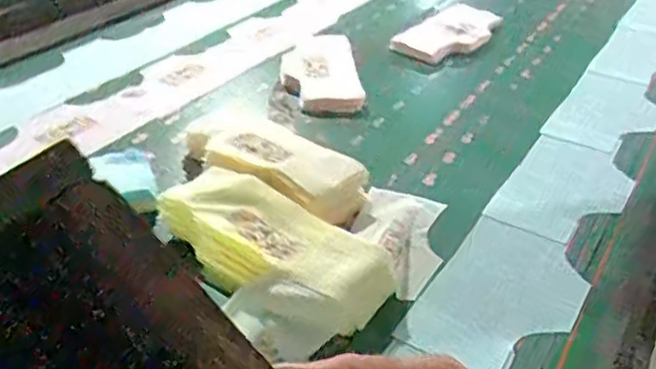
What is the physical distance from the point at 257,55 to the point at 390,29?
1.408 ft

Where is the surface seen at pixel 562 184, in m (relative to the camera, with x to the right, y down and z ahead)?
(0.354, -0.001, 0.977)

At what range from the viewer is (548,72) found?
132.1cm

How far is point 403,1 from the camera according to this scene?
161.9 centimetres

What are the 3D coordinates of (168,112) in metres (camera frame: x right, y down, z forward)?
(-0.294, -0.132, 1.194)

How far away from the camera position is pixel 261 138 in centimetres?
95.6

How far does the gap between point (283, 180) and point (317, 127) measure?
0.272m

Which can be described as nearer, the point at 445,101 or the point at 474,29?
the point at 445,101

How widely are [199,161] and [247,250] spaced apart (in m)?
0.316

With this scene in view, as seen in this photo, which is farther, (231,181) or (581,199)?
(581,199)

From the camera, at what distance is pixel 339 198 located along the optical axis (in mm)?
892

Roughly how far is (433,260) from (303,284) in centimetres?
22.2

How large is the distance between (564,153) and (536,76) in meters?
0.356

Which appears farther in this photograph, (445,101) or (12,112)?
(445,101)

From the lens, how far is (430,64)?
1392mm

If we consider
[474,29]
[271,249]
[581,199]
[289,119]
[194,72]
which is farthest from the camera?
[474,29]

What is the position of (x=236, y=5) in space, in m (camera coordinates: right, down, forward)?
(-0.256, -0.501, 1.813)

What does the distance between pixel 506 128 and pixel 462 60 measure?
20.6 centimetres

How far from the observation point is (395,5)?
1633 millimetres

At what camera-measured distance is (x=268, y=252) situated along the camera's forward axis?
2.473 feet

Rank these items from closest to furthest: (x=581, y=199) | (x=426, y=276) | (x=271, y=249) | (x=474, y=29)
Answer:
(x=271, y=249) < (x=426, y=276) < (x=581, y=199) < (x=474, y=29)

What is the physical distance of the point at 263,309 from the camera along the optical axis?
69.5 centimetres

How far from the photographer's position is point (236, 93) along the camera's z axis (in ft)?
3.943
